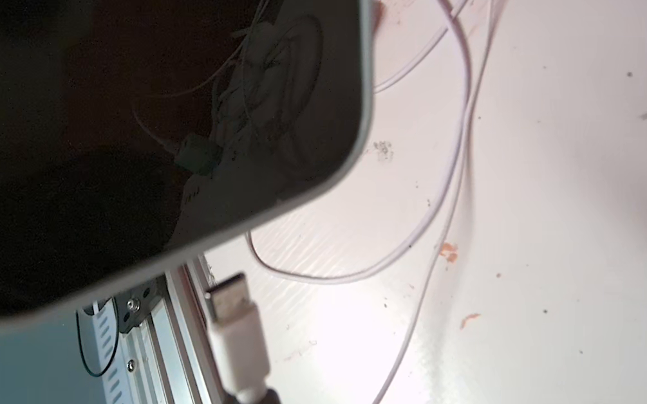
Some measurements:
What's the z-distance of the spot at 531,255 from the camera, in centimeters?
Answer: It's roughly 24 centimeters from the lens.
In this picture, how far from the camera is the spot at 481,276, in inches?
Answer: Estimated at 10 inches.
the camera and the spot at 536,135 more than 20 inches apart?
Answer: nope
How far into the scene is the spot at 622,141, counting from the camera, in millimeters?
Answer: Close to 230 millimeters.
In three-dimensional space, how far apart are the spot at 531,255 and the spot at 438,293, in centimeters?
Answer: About 5 centimeters apart.
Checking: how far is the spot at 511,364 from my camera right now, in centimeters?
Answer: Depth: 23 centimeters.
